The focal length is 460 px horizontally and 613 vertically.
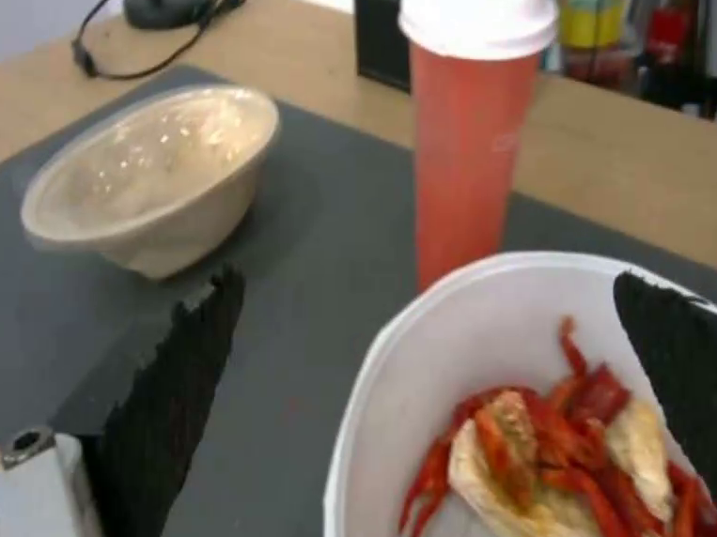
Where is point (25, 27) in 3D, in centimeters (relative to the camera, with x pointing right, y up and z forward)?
(-74.2, 40.5, 109.5)

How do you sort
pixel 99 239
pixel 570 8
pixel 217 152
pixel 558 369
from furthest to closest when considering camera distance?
pixel 570 8 > pixel 217 152 > pixel 99 239 > pixel 558 369

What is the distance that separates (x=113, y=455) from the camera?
74 millimetres

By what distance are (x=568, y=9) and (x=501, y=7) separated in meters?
0.703

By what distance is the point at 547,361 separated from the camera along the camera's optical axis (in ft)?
0.907

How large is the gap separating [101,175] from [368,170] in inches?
9.77

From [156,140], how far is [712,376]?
0.469 metres

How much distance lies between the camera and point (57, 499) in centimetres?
6.4

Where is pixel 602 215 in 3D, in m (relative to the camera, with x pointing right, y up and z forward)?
(0.241, 0.039, 0.431)

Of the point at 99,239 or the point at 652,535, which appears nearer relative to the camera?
the point at 652,535

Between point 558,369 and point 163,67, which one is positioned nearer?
point 558,369

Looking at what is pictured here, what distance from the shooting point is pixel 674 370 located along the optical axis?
0.320 ft

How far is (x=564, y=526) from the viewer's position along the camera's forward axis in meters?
0.238

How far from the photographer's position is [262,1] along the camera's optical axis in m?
0.848

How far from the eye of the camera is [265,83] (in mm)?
646

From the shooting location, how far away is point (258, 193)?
0.479 m

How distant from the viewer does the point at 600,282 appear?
0.255 m

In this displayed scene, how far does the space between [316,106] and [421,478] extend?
0.424 meters

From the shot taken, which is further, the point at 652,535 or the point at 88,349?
the point at 88,349

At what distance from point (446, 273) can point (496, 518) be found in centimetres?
13.1

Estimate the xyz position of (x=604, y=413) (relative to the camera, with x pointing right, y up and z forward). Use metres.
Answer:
(0.145, -0.064, 0.255)

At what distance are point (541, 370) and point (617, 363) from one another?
0.044 meters

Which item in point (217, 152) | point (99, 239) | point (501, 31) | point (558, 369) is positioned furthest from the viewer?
point (217, 152)
